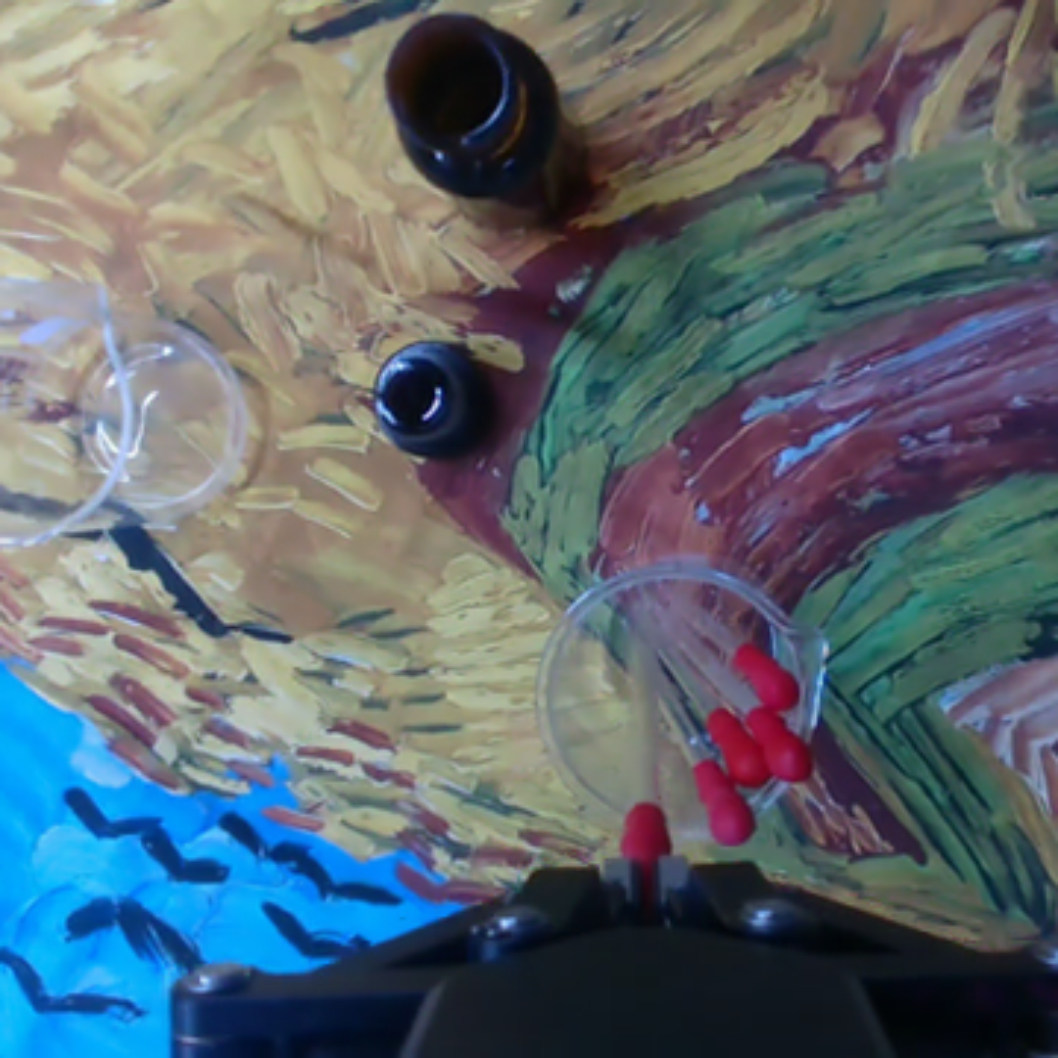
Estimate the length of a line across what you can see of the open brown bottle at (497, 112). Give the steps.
Physical size ≈ 5.8 cm
Edges: (385, 91), (561, 124)
Size in the image = √((561 − 385)² + (124 − 91)²) = 179 px
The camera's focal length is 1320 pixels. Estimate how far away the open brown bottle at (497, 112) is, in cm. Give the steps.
Distance = focal length × physical size / size in the image = 1320 × 5.8 / 179 = 42.8 cm
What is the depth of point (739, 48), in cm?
49.9
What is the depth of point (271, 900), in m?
0.526
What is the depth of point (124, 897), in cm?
53.0
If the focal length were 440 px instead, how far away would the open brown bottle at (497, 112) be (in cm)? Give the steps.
Distance = focal length × physical size / size in the image = 440 × 5.8 / 179 = 14.3 cm
